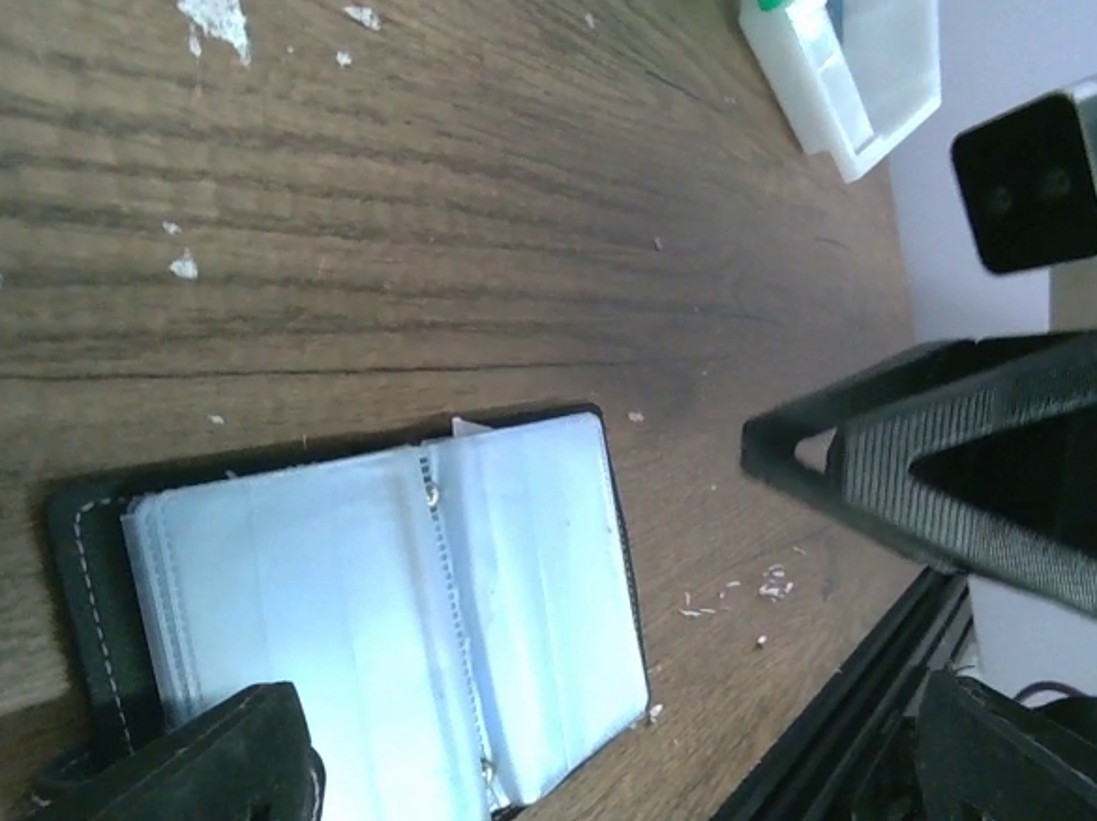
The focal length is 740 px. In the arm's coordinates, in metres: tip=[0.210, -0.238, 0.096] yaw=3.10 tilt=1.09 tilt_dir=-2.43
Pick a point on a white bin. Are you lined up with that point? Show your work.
White bin: pixel (852, 94)
Going straight down, the gripper lands at: (253, 689)
Offset right in the picture: about 0.284 m
Offset up in the picture: about 0.297 m
Picture right, in the arm's axes = (cos(yaw), sin(yaw)) = (cos(3.10), sin(3.10)) = (-0.999, 0.042)
Picture up, in the arm's axes = (-sin(yaw), cos(yaw)) = (-0.042, -0.999)
Move = offset right * picture right + offset up * picture up = 0.284 * (-0.999, 0.042) + 0.297 * (-0.042, -0.999) = (-0.296, -0.285) m
Target = tip + move = (0.210, -0.238) + (-0.296, -0.285) = (-0.086, -0.523) m
Distance to move = sqrt((-0.296)^2 + (-0.285)^2) = 0.411 m
Lined up (within 0.02 m)? 0.411 >= 0.02, so no
